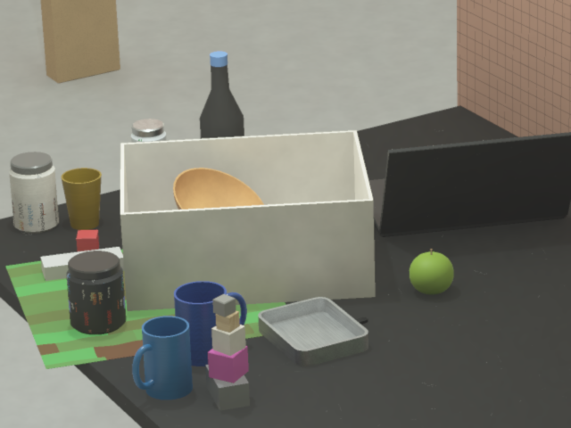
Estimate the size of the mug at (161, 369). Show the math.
Actual span ≈ 12.6 cm
Edges: (159, 316), (163, 400)
Span in the image = √((163 − 159)² + (400 − 316)²) = 84 px
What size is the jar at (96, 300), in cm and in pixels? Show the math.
Actual span ≈ 13.2 cm
Edges: (92, 250), (99, 333)
Span in the image = √((99 − 92)² + (333 − 250)²) = 83 px
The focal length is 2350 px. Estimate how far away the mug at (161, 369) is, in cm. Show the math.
Distance from the camera = focal length × actual span / span in the image = 2350 × 12.6 / 84 = 352.5 cm
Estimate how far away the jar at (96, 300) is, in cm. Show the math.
Distance from the camera = focal length × actual span / span in the image = 2350 × 13.2 / 83 = 373.7 cm
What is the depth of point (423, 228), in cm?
400.4
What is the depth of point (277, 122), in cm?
639.4
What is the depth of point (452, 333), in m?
3.66
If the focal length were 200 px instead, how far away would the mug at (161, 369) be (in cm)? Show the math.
Distance from the camera = focal length × actual span / span in the image = 200 × 12.6 / 84 = 30.0 cm
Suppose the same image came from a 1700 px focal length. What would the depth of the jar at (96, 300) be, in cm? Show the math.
Distance from the camera = focal length × actual span / span in the image = 1700 × 13.2 / 83 = 270.4 cm
